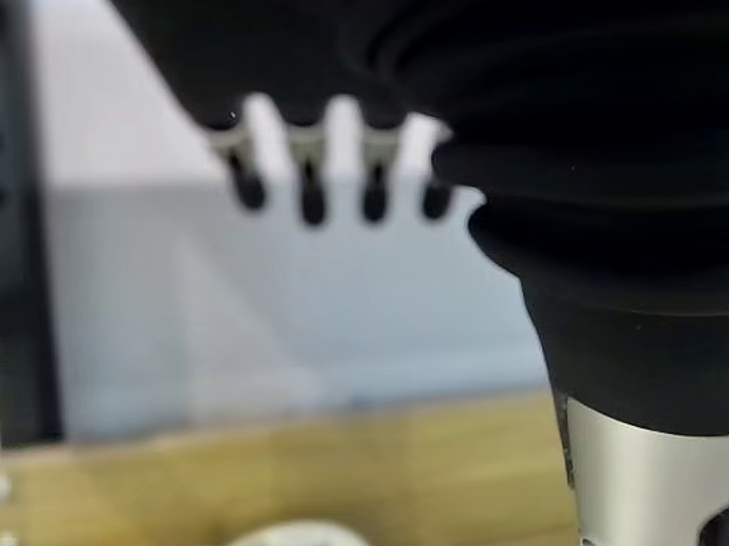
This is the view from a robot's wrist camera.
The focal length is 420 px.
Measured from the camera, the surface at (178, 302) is 15.8 in away.
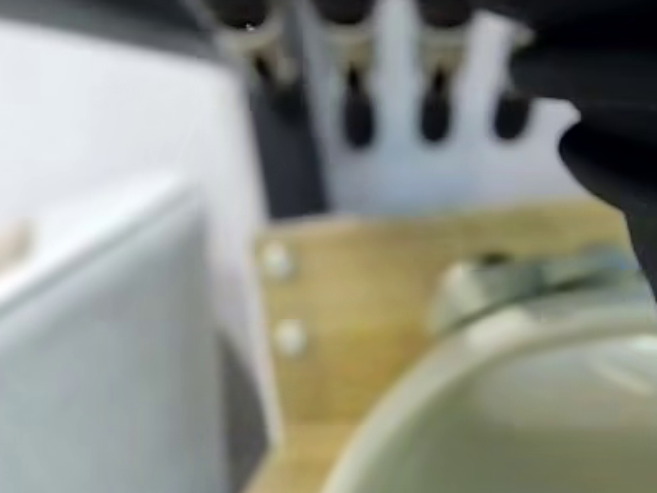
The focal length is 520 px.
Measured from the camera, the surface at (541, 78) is 2.7 in away.
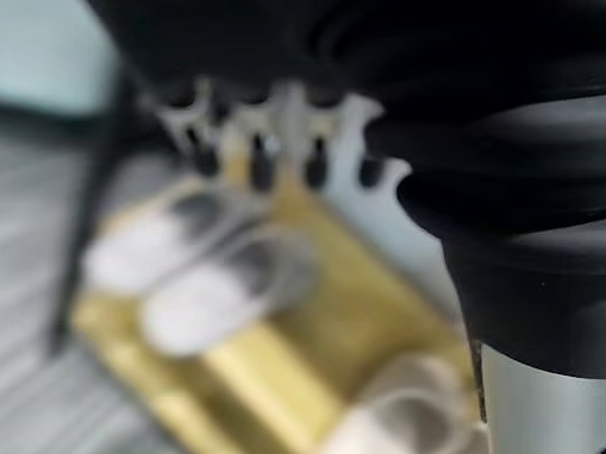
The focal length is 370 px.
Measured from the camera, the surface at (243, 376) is 15.6 in away.
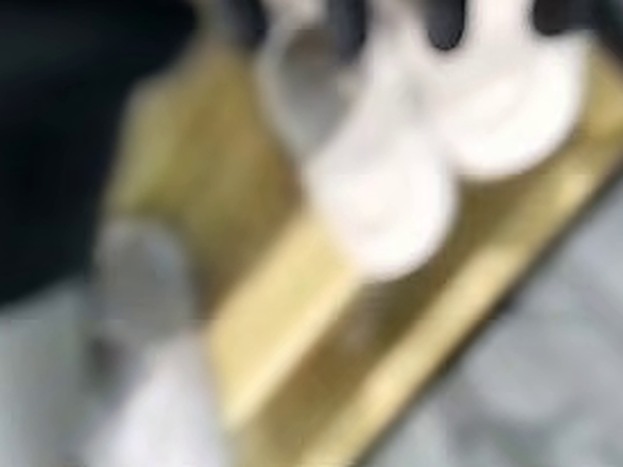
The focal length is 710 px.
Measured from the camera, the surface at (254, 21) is 6.5 in away.
